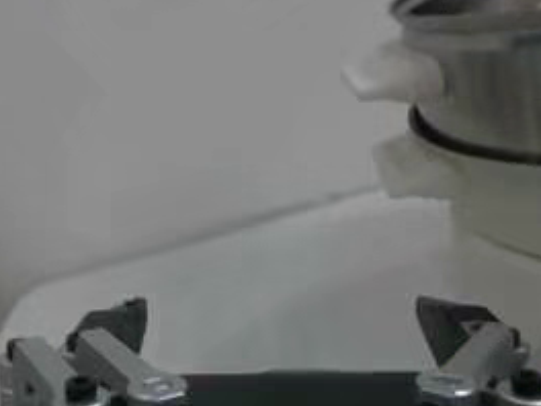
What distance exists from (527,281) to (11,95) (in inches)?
21.19

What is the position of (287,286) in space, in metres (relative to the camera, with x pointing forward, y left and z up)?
(0.587, -0.014, -0.070)

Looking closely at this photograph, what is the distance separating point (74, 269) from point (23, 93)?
0.202 metres

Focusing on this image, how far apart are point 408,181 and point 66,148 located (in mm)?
433

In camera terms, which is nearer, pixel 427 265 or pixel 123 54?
pixel 427 265

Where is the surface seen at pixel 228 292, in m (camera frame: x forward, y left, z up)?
(0.609, 0.038, -0.078)

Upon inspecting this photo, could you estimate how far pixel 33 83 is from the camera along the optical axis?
0.678 meters

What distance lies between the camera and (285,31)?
67.1 cm

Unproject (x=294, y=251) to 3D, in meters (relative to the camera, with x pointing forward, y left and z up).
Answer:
(0.647, -0.021, -0.045)

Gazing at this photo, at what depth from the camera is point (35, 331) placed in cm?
64.0

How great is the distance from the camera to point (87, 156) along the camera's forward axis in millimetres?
708

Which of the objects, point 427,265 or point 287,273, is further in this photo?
point 287,273

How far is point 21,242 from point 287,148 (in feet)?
1.020

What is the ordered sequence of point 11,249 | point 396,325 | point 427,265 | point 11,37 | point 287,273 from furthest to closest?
point 11,249
point 11,37
point 287,273
point 427,265
point 396,325

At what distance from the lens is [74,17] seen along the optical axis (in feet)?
2.157

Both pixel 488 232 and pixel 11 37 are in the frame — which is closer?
pixel 488 232

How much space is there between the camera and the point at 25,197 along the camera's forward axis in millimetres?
720

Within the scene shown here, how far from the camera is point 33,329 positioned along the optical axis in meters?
0.647

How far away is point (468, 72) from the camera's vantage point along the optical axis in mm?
331

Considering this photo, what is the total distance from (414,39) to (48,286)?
0.524 m

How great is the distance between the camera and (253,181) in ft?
2.379

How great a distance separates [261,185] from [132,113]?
15.7 centimetres

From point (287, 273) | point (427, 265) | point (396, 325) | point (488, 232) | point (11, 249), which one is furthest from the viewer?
point (11, 249)
